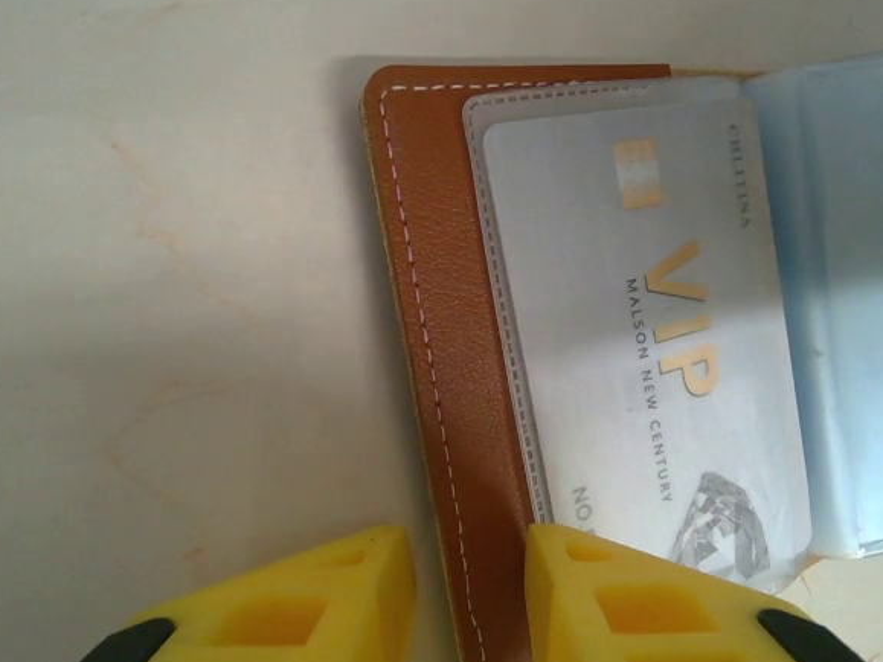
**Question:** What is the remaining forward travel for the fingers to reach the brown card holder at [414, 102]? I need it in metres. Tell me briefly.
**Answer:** Roughly 0.022 m.

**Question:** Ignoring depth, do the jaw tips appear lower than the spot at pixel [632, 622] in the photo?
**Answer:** No.

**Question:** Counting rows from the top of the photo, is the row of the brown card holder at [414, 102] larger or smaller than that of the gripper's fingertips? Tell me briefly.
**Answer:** The row number is smaller for the brown card holder at [414, 102].

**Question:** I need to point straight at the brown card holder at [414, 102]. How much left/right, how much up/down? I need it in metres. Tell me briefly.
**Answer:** 0.007 m left and 0.064 m up, then it's aligned.

